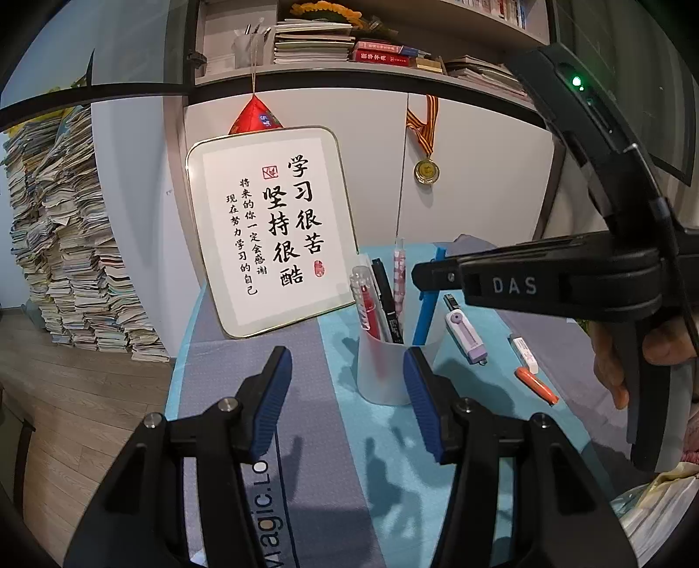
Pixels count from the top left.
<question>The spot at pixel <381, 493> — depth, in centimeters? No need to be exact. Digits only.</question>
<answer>17</answer>
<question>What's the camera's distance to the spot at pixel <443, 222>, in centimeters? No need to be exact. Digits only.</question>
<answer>71</answer>
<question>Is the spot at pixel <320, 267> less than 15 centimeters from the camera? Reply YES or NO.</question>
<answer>NO</answer>
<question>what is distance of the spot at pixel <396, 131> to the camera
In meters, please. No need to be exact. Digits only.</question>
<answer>0.55</answer>
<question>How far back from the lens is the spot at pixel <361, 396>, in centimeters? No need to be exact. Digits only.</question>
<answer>25</answer>
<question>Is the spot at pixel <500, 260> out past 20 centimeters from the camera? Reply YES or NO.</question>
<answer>NO</answer>
